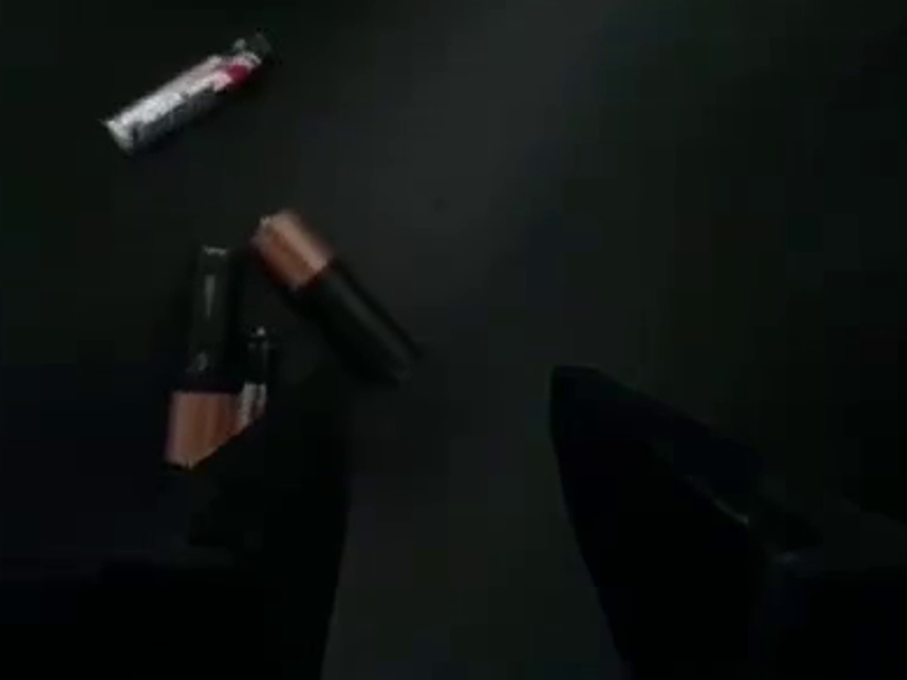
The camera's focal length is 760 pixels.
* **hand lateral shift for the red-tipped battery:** left: 5.5 centimeters
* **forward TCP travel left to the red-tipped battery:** 8.9 centimeters
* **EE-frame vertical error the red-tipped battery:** up: 3.4 centimeters
